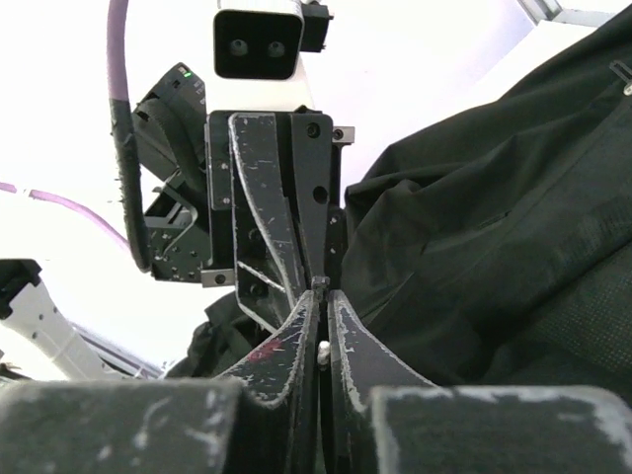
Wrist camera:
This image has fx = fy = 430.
Query: Find the depth of the spot at [284, 285]. I need it in mm.
Result: about 190mm
Query: How far does the spot at [175, 445] lie from the point of view of this shot? I need it in mm.
Result: about 30mm
Query: How far does the camera sit from the pocket zip puller at [629, 78]? I need it in mm.
Result: about 297mm
Query: i need the depth for the spot at [148, 125]
I need it in mm.
Result: about 276mm
Query: Could you estimate how far the spot at [385, 306] is from the camera? I need it in mm.
Result: about 335mm
Query: Please verify whether the lens is less than 76mm from the spot at [220, 425].
Result: yep
Query: What is the distance between the camera and the spot at [370, 175]? I need it in mm.
Result: about 539mm
Query: Depth reading at the spot at [238, 96]? I need it in mm.
Result: about 223mm
